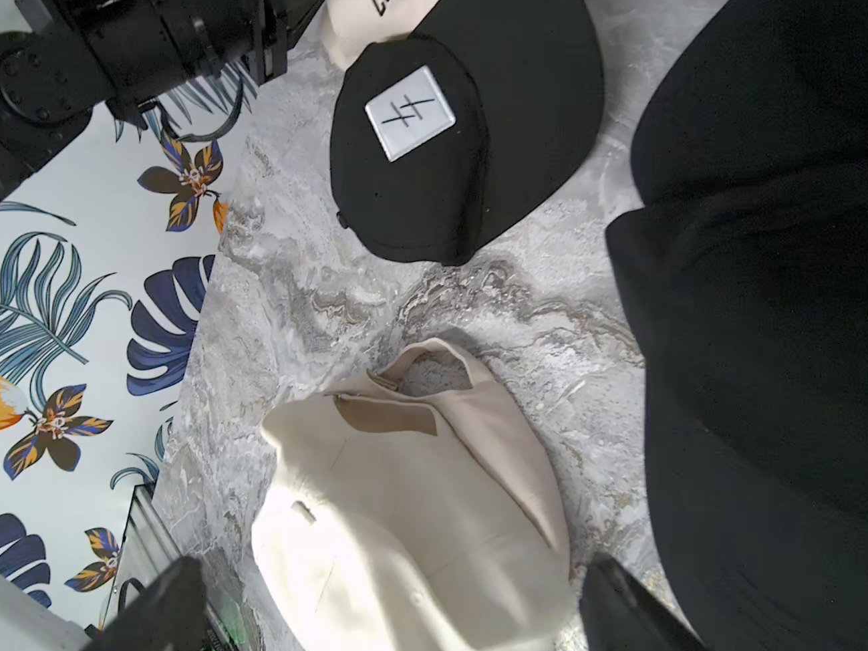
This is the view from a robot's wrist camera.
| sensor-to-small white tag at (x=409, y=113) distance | 30.6 centimetres |
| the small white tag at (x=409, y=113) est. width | 5.1 centimetres |
